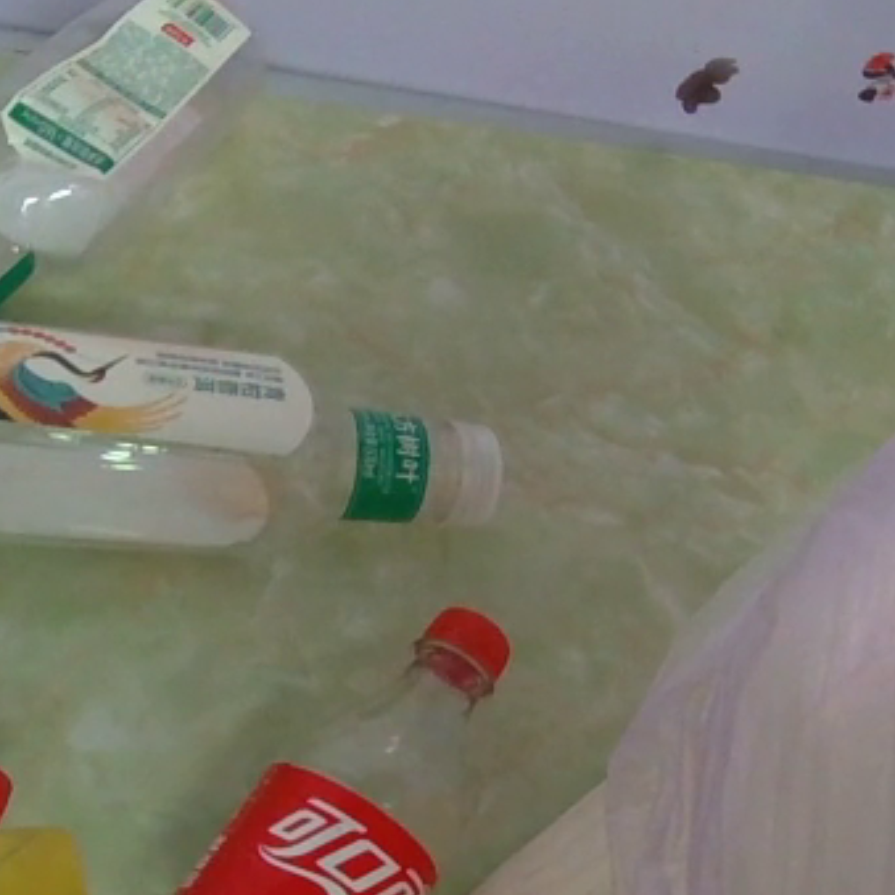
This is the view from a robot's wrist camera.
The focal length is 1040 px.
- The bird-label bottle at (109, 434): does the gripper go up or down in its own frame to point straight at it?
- The gripper should go down.
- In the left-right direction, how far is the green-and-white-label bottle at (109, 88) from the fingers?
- About 17.7 centimetres to the left, I think.
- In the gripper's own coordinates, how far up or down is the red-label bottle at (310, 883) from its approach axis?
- It's 15.4 centimetres down in the gripper's frame.
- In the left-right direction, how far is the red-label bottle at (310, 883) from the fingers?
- About 7.0 centimetres to the left, I think.
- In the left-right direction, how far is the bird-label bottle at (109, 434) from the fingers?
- About 14.2 centimetres to the left, I think.
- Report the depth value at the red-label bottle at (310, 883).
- That's 27.8 centimetres.
